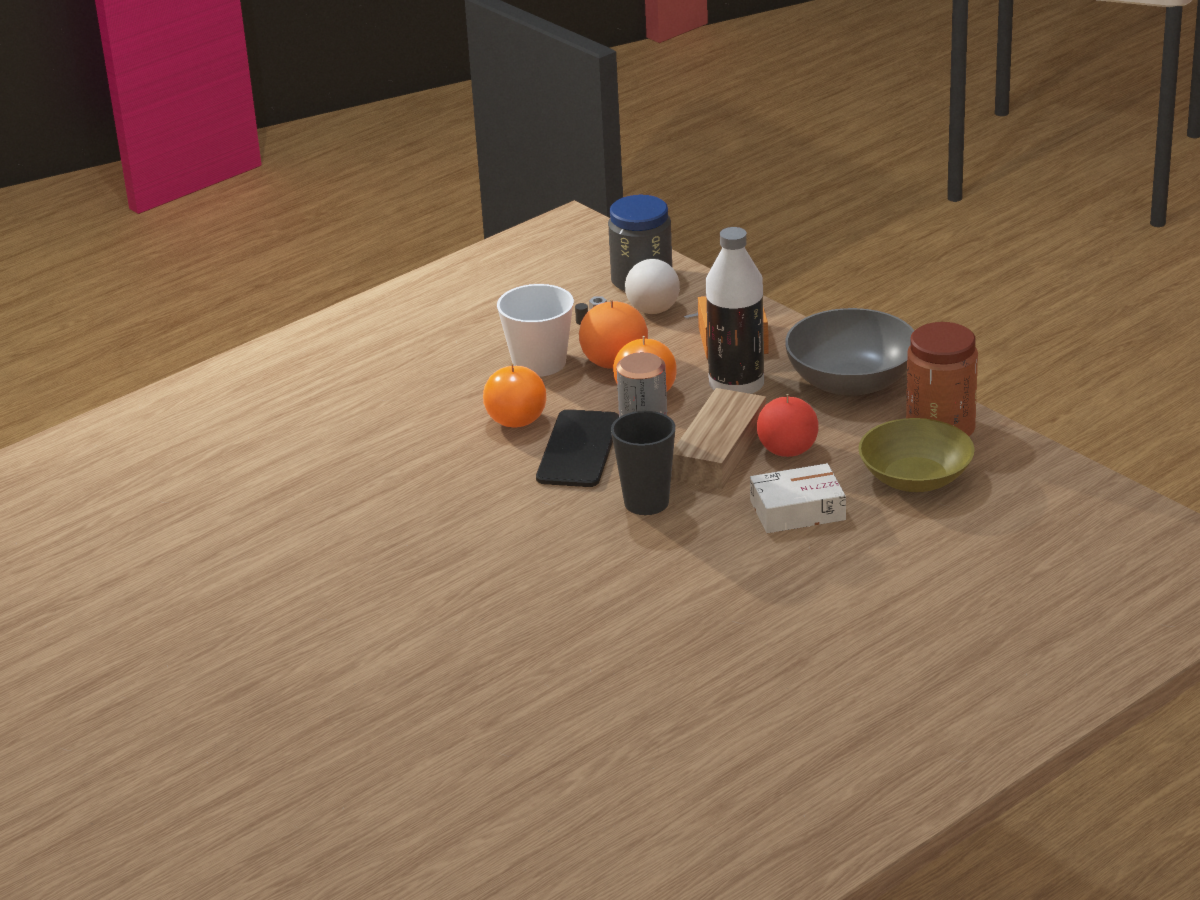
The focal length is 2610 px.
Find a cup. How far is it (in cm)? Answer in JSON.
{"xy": [537, 326], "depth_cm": 302.5}
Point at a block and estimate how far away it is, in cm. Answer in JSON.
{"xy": [717, 438], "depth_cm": 288.0}
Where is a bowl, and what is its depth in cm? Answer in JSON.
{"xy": [916, 453], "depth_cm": 288.5}
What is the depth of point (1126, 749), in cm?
352.9
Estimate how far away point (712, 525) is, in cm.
279.8
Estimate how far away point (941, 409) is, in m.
2.88
